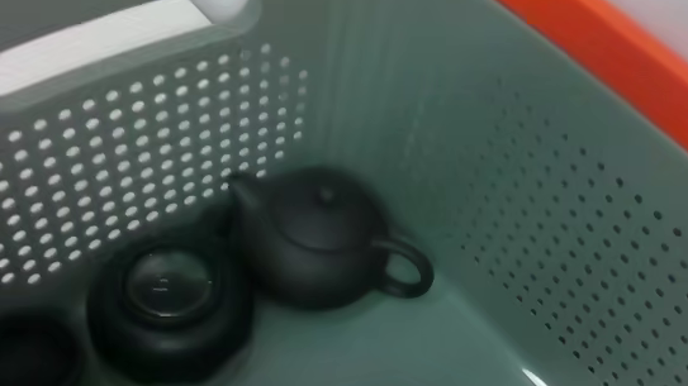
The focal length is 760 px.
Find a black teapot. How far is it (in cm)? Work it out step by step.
Pixel: (313, 239)
Endpoints: (324, 169), (339, 305)
Apparent span = √((339 - 324)² + (305 - 169)²) = 137 px
True span ≈ 7.4 cm
Depth = focal length · true span / apparent span = 760 · 7.4 / 137 = 41.1 cm
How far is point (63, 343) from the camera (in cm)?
35.5
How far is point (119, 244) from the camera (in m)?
0.375
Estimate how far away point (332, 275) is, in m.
0.382
